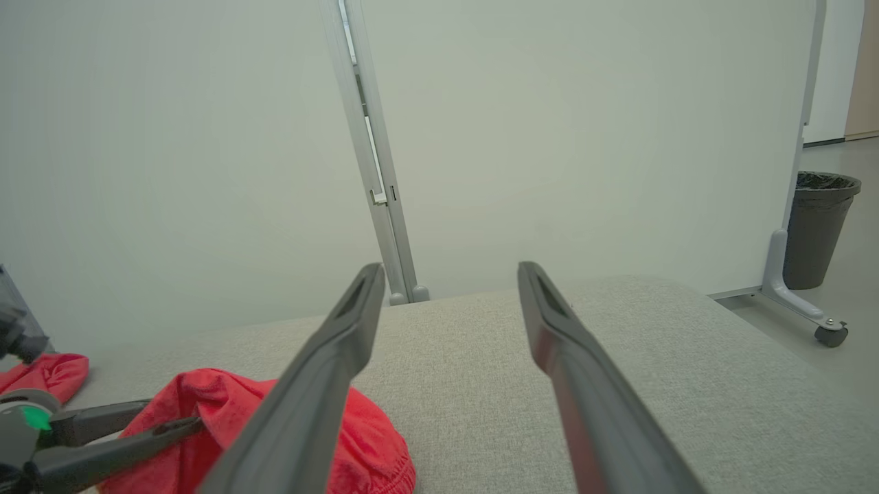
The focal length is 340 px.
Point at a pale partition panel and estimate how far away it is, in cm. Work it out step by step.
Pixel: (549, 138)
Edge pixels: (392, 146), (796, 146)
Size in pixels = 796 − 392 = 404 px
True size ≈ 87.8 cm
Depth = focal length × true size ÷ size in pixels = 340 × 87.8 ÷ 404 = 73.9 cm
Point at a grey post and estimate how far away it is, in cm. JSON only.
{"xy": [370, 172], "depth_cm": 71.9}
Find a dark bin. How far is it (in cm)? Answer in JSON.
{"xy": [821, 226], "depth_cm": 77.0}
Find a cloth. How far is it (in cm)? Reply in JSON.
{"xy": [374, 445], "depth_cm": 21.3}
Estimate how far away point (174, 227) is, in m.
0.734
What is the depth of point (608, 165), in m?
0.722
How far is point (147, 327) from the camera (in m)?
0.806
